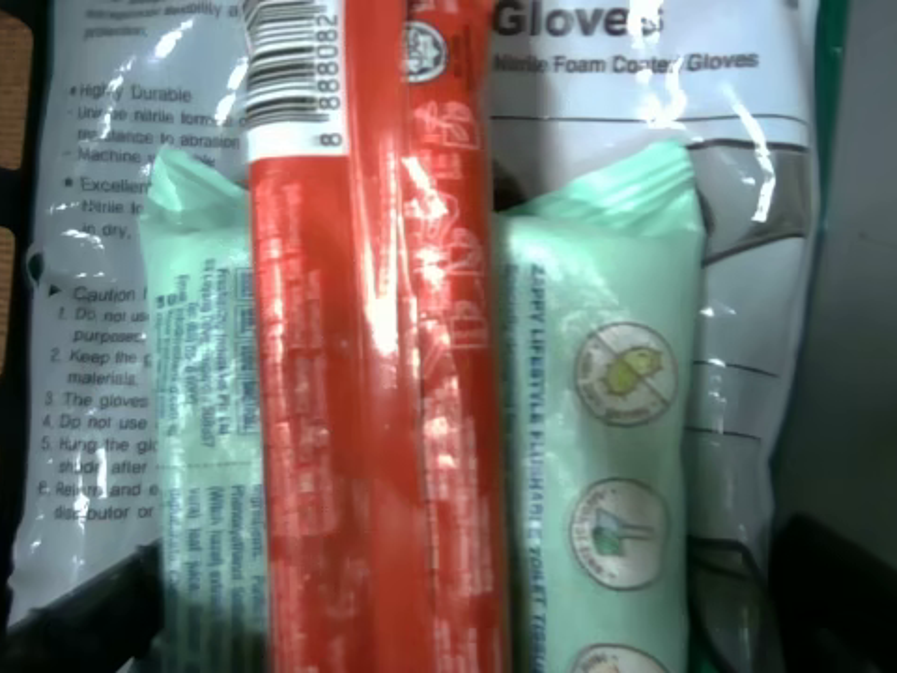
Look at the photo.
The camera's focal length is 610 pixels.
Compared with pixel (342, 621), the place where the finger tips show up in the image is higher.
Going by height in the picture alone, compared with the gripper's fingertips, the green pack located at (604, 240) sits higher.
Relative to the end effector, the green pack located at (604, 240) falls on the right.
